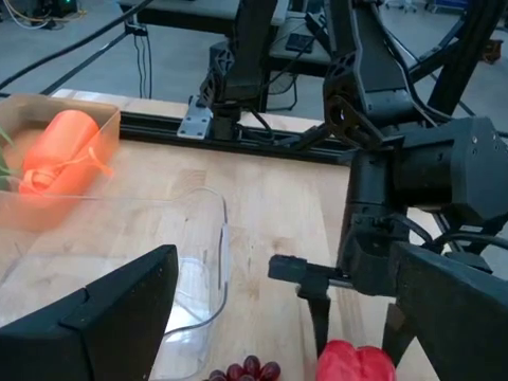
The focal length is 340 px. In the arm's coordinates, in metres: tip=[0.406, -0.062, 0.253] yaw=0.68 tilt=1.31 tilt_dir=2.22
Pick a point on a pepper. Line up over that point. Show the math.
Pepper: at (356, 363)
Going straight down, the gripper lands: below the picture
Offset right in the picture ≈ 0.104 m
Offset up in the picture ≈ 0.074 m
Picture right, in the arm's axes = (cos(yaw), sin(yaw)) = (cos(0.68), sin(0.68)) = (0.778, 0.629)
Picture up, in the arm's axes = (-sin(yaw), cos(yaw)) = (-0.629, 0.778)
Move = offset right × picture right + offset up × picture up = 0.104 × (0.778, 0.629) + 0.074 × (-0.629, 0.778) = (0.034, 0.123) m
New position = tip + move = (0.406, -0.062) + (0.034, 0.123) = (0.440, 0.061) m
Distance to move = √(0.034² + 0.123²) = 0.128 m
Lined up already (within 0.02 m)? 0.128 ≥ 0.02, so no
